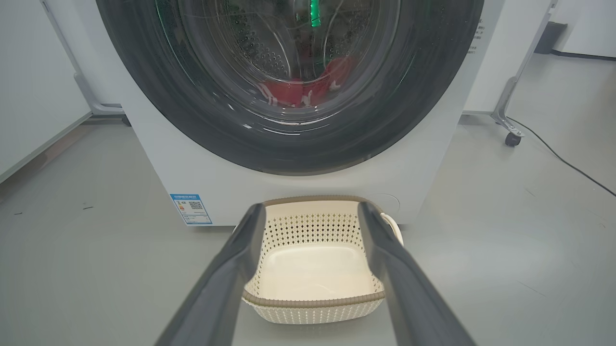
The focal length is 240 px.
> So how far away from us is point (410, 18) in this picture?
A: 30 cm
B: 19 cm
A
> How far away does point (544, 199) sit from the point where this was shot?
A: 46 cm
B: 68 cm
B
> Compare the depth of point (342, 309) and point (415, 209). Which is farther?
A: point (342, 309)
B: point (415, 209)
B
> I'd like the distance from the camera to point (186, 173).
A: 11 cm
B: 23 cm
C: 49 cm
C
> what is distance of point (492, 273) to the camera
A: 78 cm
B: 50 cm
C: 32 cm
B
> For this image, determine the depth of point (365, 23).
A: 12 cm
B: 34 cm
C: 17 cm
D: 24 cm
B
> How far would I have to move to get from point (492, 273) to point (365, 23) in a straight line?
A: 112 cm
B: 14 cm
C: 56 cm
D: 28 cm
C
